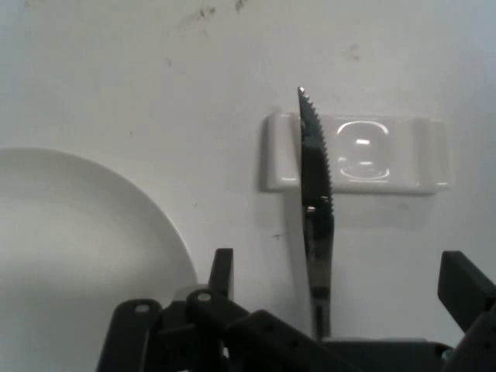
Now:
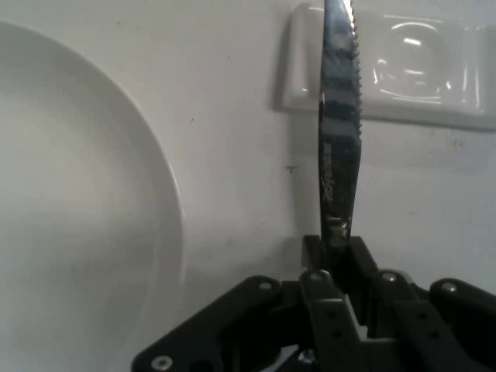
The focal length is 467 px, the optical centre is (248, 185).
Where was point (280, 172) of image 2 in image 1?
[268, 240]
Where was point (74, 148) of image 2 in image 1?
[103, 236]
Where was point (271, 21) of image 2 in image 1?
[253, 124]
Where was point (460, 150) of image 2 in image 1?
[405, 212]
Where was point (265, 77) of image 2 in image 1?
[251, 166]
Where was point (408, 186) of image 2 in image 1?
[368, 243]
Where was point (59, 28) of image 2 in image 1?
[84, 140]
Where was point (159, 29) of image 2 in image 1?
[165, 136]
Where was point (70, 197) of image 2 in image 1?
[102, 276]
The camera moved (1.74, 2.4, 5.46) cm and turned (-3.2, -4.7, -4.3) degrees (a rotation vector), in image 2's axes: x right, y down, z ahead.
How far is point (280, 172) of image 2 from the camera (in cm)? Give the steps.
Match in image 1: (268, 240)
Lens distortion: small
Without the rotation = (268, 240) rotated by (3.2, 4.7, 4.3) degrees = (303, 217)
Parallax in y = 217 − 172 = 45 px
Pixels from centre = 217 − 185 = 32 px
Depth = (focal length × move down − pixels from centre × move ahead) / parallax = (467 × 2.4 − 32 × 5.46) / 45 = (1120.8 − 174.72) / 45 = 946.08 / 45 = 21.0 cm
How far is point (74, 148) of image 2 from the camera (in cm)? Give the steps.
Match in image 1: (103, 236)
Lens distortion: small
Without the rotation = (103, 236) rotated by (3.2, 4.7, 4.3) degrees = (142, 200)
Parallax in x = 142 − 74 = 68 px
Pixels from centre = 142 − 248 = -106 px
Depth = (focal length × move right − pixels from centre × move ahead) / parallax = (467 × 1.74 − (-106) × 5.46) / 68 = (812.58 − (-578.76)) / 68 = 1391.34 / 68 = 20.5 cm
